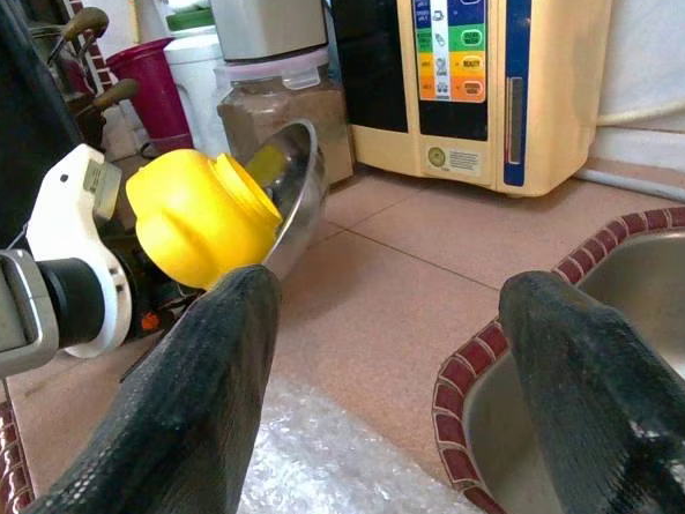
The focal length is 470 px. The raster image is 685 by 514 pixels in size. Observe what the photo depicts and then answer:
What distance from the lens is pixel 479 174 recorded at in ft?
1.348

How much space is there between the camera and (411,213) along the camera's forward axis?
445mm

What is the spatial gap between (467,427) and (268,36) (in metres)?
0.387

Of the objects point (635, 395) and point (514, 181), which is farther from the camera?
point (514, 181)

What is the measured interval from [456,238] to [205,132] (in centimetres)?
35.0

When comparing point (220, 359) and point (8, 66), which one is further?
point (8, 66)

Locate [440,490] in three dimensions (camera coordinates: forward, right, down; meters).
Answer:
(0.158, 0.034, 0.080)

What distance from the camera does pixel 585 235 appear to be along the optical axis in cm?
37.2

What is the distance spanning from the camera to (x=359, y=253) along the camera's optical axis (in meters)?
0.394

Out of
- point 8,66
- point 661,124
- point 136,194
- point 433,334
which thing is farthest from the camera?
point 661,124

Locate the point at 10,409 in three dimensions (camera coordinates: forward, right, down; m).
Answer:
(0.297, -0.211, 0.097)

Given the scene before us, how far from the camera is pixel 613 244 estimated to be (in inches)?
14.34

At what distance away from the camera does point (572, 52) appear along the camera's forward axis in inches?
13.85

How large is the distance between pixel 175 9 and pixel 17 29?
8.34 inches

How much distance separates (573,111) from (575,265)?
5.22 inches

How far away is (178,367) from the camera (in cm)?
6.3

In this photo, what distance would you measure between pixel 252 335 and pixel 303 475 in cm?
12.0

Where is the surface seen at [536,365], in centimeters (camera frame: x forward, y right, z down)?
(8.5, 3.6, 2.0)

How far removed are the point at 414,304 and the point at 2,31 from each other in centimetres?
36.5

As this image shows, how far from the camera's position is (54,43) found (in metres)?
0.533

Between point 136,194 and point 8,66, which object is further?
point 8,66

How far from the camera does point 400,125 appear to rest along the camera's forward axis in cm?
45.5

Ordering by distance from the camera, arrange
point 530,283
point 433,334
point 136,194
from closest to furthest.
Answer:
point 530,283 → point 136,194 → point 433,334
